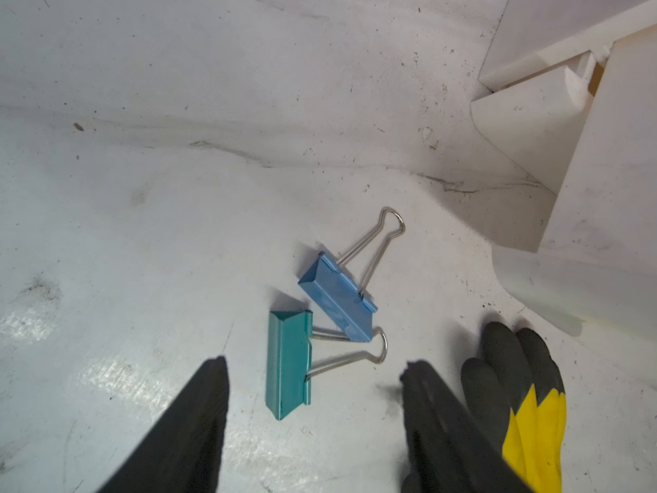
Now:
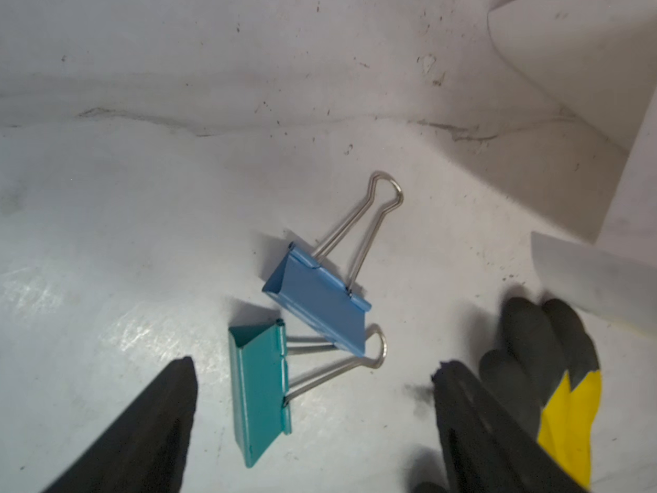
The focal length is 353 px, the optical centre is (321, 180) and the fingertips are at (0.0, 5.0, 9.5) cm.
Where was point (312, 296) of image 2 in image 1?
[334, 293]
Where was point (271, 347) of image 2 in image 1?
[301, 328]
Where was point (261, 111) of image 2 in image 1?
[307, 155]
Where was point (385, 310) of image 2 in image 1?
[388, 317]
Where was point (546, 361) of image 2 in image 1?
[516, 373]
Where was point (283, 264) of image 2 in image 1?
[315, 265]
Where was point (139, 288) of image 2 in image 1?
[211, 271]
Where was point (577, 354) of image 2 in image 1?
[543, 374]
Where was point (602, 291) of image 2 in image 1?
[532, 278]
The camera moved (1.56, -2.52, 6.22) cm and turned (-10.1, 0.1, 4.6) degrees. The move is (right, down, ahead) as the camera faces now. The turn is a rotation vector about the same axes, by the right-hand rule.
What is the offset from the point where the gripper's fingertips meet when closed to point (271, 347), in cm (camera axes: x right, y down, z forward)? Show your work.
In image 1: (301, 328)
Lens distortion: small
With the camera's turn undone = (301, 328) rotated by (10.1, -0.1, -4.6) degrees = (310, 260)
Disparity in y = 260 - 347 = -87 px
Pixels from centre = 260 - 180 = 80 px
Depth = (focal length * move down - pixels from centre * move ahead) / disparity = (353 * (-2.52) - 80 * 6.22) / (-87) = (-889.56 - 497.6) / (-87) = -1387.16 / (-87) = 15.9 cm
Right of the camera ≈ -2.3 cm
Down from the camera ≈ 7.1 cm
Offset = (right, down, depth) - fingertips = (-2.3, 7.1, 15.9) - (0.0, 5.0, 9.5) = (-2.3, 2.1, 6.4) cm
Between the fingers? no
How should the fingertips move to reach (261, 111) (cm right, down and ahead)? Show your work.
In image 1: (307, 155)
Lens distortion: small
With the camera's turn undone = (307, 155) rotated by (10.1, -0.1, -4.6) degrees = (301, 92)
Disparity in x = 301 - 261 = 40 px
Pixels from centre = 301 - 321 = -20 px
Depth = (focal length * move right - pixels from centre * move ahead) / disparity = (353 * 1.56 - (-20) * 6.22) / 40 = (550.68 - (-124.4)) / 40 = 675.08 / 40 = 16.9 cm
Right of the camera ≈ -2.9 cm
Down from the camera ≈ -3.1 cm
Offset = (right, down, depth) - fingertips = (-2.9, -3.1, 16.9) - (0.0, 5.0, 9.5) = (-2.9, -8.1, 7.4) cm
Between the fingers? no
